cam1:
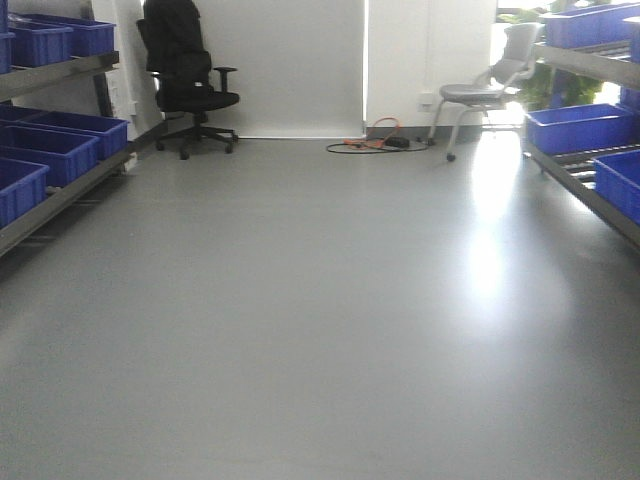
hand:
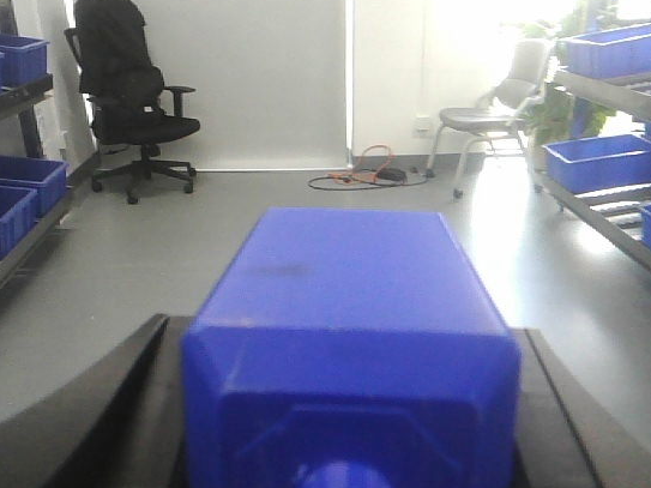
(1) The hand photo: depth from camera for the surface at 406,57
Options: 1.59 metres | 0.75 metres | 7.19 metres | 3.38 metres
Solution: 3.38 metres
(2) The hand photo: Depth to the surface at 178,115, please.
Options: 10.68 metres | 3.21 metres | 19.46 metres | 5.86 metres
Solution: 3.21 metres
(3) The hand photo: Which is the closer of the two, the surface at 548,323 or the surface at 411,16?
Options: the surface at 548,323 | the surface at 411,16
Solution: the surface at 548,323
